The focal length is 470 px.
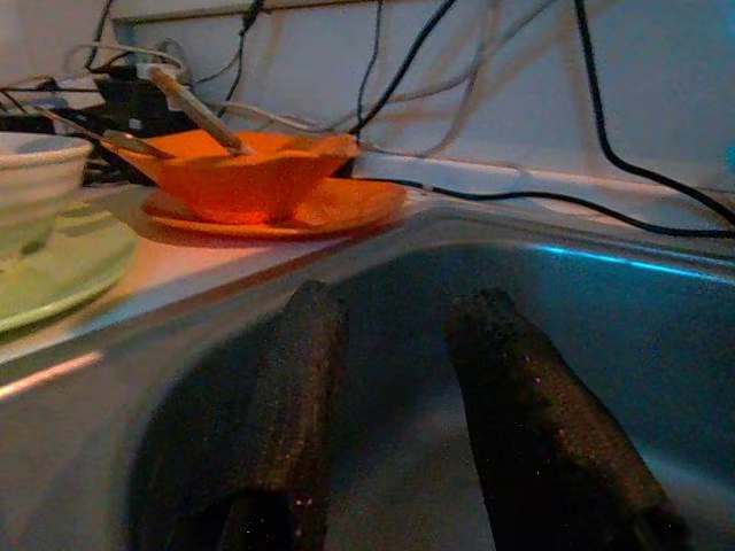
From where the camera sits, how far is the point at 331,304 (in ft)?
0.294

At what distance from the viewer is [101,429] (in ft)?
0.484

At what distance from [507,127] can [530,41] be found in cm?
7.8

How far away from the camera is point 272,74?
587 mm

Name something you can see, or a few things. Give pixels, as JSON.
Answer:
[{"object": "orange bowl", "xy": [236, 171]}]

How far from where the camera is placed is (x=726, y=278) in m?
0.305

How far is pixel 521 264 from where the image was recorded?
14.46 inches

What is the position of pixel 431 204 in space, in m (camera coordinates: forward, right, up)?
(0.453, 0.062, 0.067)

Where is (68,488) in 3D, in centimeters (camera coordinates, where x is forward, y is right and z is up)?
(12.5, -8.1, -5.8)

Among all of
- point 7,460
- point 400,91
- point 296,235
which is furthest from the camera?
point 400,91

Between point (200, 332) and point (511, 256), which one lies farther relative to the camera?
point (511, 256)

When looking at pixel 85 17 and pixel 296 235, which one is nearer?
pixel 296 235

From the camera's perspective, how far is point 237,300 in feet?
0.801

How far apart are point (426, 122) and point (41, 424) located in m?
0.440

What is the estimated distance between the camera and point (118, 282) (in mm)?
254

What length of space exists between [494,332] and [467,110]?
0.429 metres

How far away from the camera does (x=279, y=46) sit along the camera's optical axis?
1.857 feet

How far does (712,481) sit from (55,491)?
1.319ft
